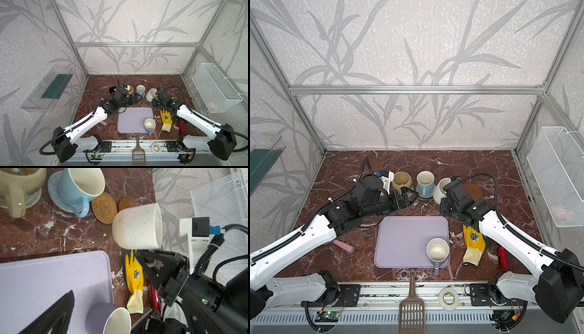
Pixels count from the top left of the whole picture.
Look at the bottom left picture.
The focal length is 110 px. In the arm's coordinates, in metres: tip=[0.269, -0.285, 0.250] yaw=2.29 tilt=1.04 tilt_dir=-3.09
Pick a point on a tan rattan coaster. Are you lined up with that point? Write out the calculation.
Tan rattan coaster: pixel (104, 207)
Spot straight below the gripper: (49, 281)
Offset right in the picture ≈ 0.128 m
Offset up in the picture ≈ 0.214 m
Picture right, in the arm's axes = (cos(yaw), sin(yaw)) = (cos(2.29), sin(2.29)) = (-0.659, 0.752)
Picture up, in the arm's axes = (-sin(yaw), cos(yaw)) = (-0.752, -0.659)
Move = offset right × picture right + offset up × picture up = 0.128 × (-0.659, 0.752) + 0.214 × (-0.752, -0.659) = (-0.245, -0.045) m
New position = tip + move = (0.269, -0.285) + (-0.245, -0.045) = (0.024, -0.330) m
Distance to move = √((-0.245)² + (-0.045)²) = 0.249 m
Lined up (within 0.02 m)? 0.249 ≥ 0.02, so no
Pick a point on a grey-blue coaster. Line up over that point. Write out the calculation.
Grey-blue coaster: pixel (52, 186)
Spot straight below the gripper: (49, 281)
Offset right in the picture ≈ -0.027 m, ignoring height (the point only appears right of the landing spot because of the viewpoint)
Offset up in the picture ≈ 0.209 m
Picture right, in the arm's axes = (cos(yaw), sin(yaw)) = (cos(2.29), sin(2.29)) = (-0.659, 0.752)
Picture up, in the arm's axes = (-sin(yaw), cos(yaw)) = (-0.752, -0.659)
Move = offset right × picture right + offset up × picture up = -0.027 × (-0.659, 0.752) + 0.209 × (-0.752, -0.659) = (-0.139, -0.158) m
New position = tip + move = (0.269, -0.285) + (-0.139, -0.158) = (0.130, -0.443) m
Distance to move = √((-0.139)² + (-0.158)²) = 0.210 m
Lined up already (within 0.02 m)? 0.210 ≥ 0.02, so no
